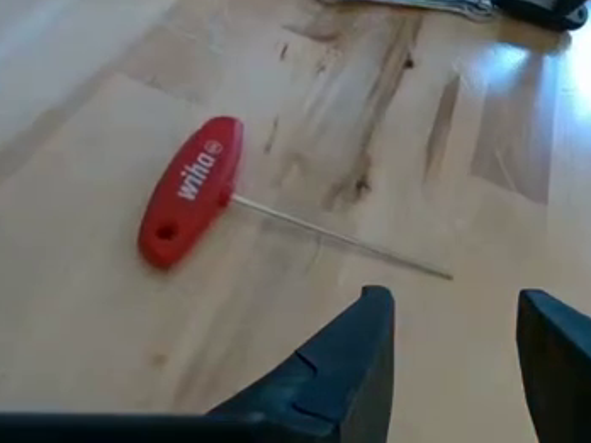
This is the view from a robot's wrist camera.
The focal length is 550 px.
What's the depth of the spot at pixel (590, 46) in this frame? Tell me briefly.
It's 37.5 cm away.
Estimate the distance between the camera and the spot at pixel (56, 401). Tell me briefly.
The spot at pixel (56, 401) sits about 18.8 cm away.
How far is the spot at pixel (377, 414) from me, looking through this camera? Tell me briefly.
8.4 cm from the camera.
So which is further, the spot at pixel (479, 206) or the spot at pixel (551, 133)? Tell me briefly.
The spot at pixel (551, 133) is deeper.
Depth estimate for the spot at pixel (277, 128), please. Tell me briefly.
The spot at pixel (277, 128) sits about 27.4 cm away.
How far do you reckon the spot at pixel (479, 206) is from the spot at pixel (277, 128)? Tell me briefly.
About 10.7 cm apart.
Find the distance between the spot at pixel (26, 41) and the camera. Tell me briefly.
Depth: 28.2 cm.
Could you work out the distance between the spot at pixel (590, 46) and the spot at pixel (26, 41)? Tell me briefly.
Roughly 35.7 cm in a straight line.
